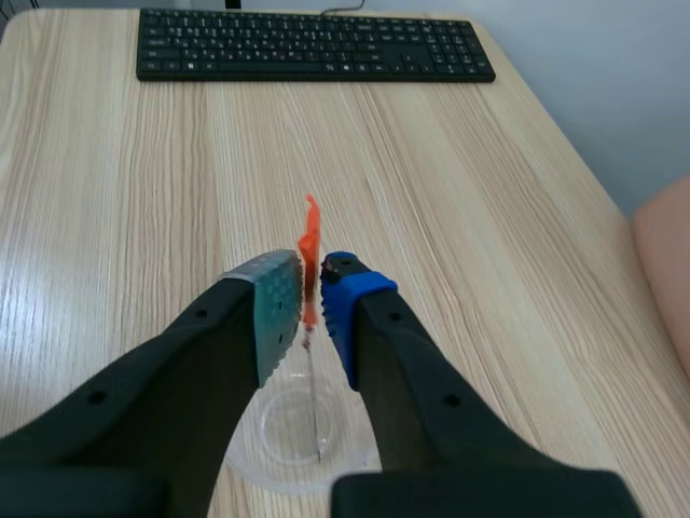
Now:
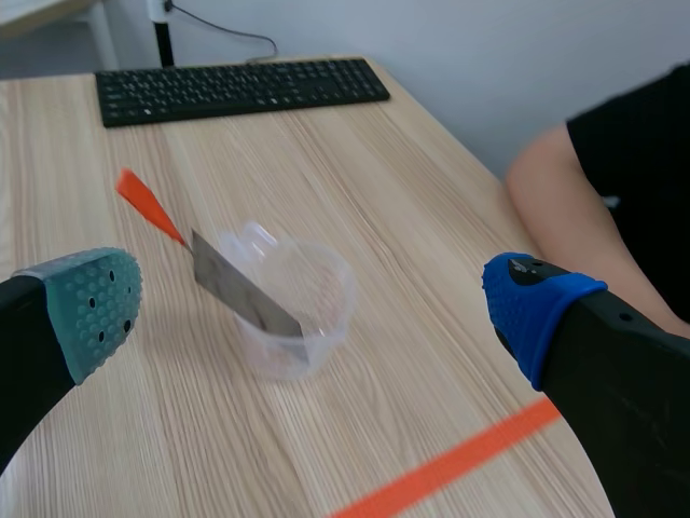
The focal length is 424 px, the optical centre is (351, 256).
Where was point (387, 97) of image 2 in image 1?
[491, 79]
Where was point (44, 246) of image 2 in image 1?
[31, 230]
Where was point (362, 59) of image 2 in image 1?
[468, 24]
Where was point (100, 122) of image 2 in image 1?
[134, 73]
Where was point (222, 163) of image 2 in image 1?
[266, 144]
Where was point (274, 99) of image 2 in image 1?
[347, 66]
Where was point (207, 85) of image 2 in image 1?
[268, 39]
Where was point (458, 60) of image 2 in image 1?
[595, 38]
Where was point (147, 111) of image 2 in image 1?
[190, 65]
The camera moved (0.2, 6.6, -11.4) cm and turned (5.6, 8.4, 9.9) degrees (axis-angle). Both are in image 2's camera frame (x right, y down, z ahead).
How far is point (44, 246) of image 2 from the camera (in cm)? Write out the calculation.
Same point in image 1: (31, 230)
Lens distortion: small
Without the rotation = (31, 230) rotated by (-5.6, -8.4, -9.9) degrees = (-77, 340)
Disparity in x = -77 - 44 = -121 px
Pixels from centre = -77 - 351 = -428 px
Depth = (focal length × move right - pixels from centre × move ahead) / disparity = (424 × 0.2 - (-428) × (-11.4)) / (-121) = (84.8 - 4879.2) / (-121) = -4794.4 / (-121) = 39.6 cm
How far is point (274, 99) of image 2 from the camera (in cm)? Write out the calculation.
Same point in image 1: (347, 66)
Lens distortion: small
Without the rotation = (347, 66) rotated by (-5.6, -8.4, -9.9) degrees = (257, 120)
Disparity in y = 120 - 99 = 21 px
Pixels from centre = 120 - 256 = -136 px
Depth = (focal length × move down - pixels from centre × move ahead) / disparity = (424 × 6.6 - (-136) × (-11.4)) / 21 = (2798.4 - 1550.4) / 21 = 1248 / 21 = 59.4 cm
